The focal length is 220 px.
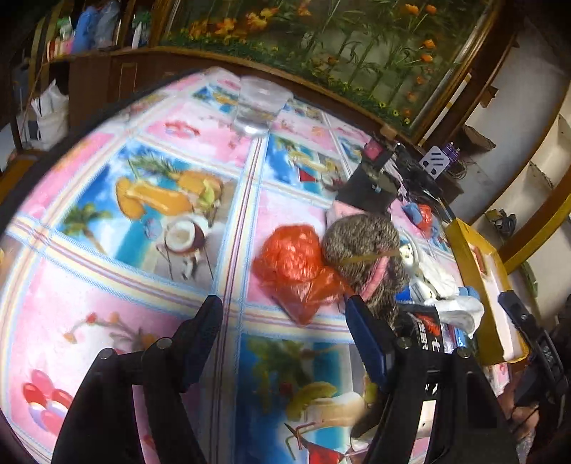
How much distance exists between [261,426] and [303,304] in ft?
0.273

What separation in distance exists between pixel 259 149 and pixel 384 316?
24.3cm

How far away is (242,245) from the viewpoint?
0.557ft

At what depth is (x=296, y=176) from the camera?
0.870 ft

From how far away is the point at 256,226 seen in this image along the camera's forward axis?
0.188 meters

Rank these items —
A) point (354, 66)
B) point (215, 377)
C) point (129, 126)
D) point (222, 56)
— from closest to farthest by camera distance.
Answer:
point (215, 377)
point (129, 126)
point (222, 56)
point (354, 66)

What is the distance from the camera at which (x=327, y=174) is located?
0.988 ft

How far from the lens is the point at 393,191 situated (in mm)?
224

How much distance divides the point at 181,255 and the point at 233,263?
0.039 meters

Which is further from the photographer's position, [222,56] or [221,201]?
[222,56]

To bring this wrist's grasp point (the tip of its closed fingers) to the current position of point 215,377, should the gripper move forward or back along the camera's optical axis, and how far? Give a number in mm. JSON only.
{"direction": "back", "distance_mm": 26}

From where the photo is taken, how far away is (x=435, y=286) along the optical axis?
0.191 m

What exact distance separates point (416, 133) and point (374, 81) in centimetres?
47.4

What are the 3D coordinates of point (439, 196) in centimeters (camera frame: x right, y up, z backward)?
(45.4, 12.7, -51.9)

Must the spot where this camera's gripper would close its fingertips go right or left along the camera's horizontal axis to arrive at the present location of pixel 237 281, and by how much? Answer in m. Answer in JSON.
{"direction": "left", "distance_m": 0.033}

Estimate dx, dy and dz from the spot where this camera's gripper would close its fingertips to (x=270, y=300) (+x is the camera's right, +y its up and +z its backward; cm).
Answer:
(-1.0, -0.8, -2.1)

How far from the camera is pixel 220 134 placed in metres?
0.257

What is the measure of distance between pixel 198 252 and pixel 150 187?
74 millimetres

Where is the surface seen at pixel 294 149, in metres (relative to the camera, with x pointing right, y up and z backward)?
(0.015, 0.138, -0.312)

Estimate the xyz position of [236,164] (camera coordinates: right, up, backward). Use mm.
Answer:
(-54, 85, -231)

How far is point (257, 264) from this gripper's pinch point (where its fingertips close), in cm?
3.2

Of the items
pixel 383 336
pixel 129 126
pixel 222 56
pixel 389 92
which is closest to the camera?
pixel 383 336

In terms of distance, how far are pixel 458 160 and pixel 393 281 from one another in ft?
5.857

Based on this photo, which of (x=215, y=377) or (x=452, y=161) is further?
(x=452, y=161)

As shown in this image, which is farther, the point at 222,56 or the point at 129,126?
the point at 222,56

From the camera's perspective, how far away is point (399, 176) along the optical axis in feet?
1.561

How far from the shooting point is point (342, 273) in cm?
14.0
